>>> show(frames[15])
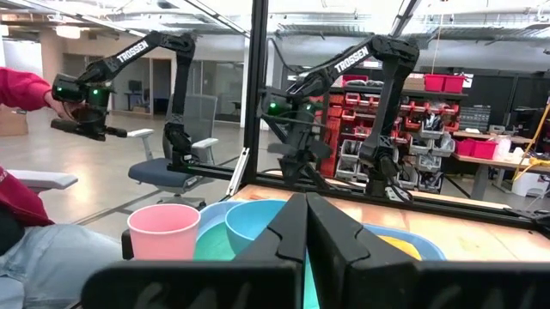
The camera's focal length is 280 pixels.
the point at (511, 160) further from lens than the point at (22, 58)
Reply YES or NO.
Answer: NO
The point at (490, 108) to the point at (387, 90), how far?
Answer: 382 cm
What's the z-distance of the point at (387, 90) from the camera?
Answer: 70 cm
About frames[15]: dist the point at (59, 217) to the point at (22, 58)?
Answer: 389 cm
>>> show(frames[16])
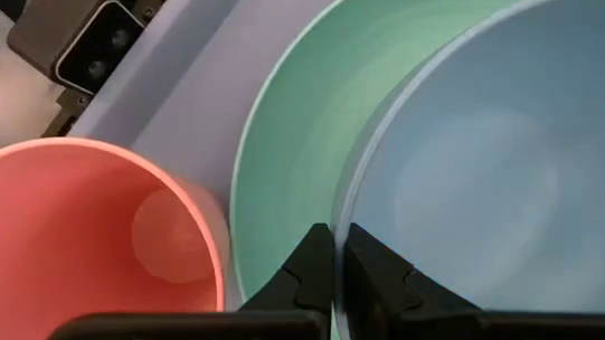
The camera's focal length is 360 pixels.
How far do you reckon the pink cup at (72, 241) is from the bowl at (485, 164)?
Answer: 16 cm
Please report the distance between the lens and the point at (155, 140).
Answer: 19 cm
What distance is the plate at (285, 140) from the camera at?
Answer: 18 cm
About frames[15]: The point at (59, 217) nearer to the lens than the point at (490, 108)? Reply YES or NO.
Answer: YES
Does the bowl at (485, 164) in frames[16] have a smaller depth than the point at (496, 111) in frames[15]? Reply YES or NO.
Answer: YES
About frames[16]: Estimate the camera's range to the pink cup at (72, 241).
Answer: 14 cm
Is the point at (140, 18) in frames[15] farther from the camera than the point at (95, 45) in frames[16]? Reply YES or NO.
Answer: YES
